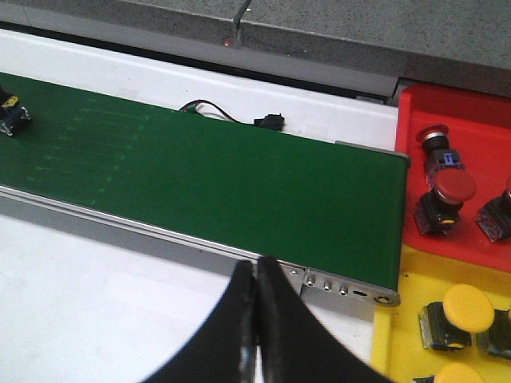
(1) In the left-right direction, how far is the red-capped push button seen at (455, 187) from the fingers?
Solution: right by 18.8cm
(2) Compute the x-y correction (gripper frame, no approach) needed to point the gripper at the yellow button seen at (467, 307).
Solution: right by 16.3cm; down by 12.9cm
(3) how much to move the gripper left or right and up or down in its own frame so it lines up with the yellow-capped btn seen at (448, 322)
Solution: right by 15.8cm; down by 15.5cm
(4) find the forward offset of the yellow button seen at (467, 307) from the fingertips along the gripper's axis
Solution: 15.9cm
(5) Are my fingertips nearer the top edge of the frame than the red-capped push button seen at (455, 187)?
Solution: no
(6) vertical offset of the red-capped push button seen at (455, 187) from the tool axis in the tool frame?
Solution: down by 6.6cm
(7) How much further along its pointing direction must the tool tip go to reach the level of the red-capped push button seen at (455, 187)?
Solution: 25.6cm
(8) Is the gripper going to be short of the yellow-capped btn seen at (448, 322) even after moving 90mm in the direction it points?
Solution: yes
